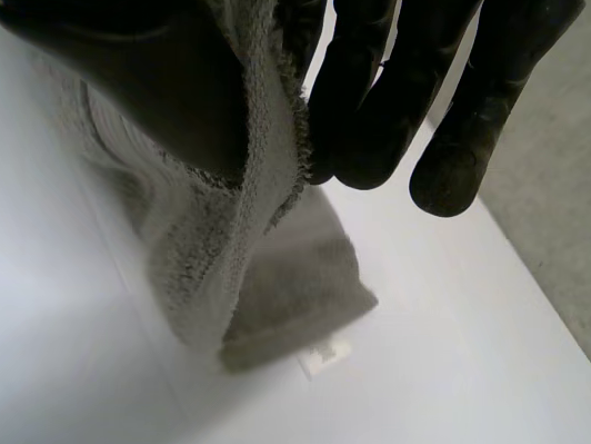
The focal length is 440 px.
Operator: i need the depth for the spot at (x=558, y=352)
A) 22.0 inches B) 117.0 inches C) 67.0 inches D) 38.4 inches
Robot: A
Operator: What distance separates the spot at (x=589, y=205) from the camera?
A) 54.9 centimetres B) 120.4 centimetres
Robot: A
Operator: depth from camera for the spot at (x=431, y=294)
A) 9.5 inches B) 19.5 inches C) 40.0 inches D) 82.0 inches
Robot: B
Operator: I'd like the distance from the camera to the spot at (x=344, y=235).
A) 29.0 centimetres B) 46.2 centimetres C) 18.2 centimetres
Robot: B
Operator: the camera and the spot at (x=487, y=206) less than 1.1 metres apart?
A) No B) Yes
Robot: B
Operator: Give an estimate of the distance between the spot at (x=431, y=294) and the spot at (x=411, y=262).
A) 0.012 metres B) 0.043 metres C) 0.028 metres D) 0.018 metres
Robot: B
